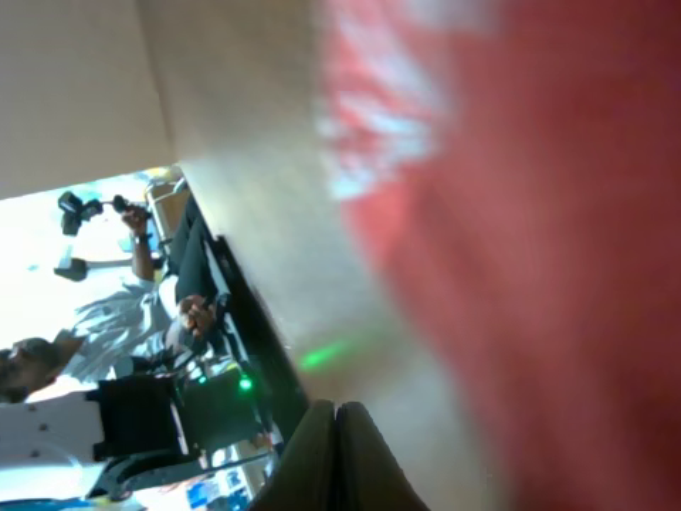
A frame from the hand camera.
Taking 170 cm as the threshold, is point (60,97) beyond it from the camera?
no
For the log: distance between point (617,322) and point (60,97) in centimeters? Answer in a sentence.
The vector from point (617,322) to point (60,97) has a length of 78.7 cm.
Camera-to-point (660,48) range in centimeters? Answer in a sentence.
From the lens, point (660,48) is about 7.1 cm away.
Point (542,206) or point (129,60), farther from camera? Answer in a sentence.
Ranking point (542,206) and point (129,60) by depth, the farther comes out as point (129,60).
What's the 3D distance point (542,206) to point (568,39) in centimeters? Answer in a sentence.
distance from point (542,206) to point (568,39) is roughly 3.4 cm
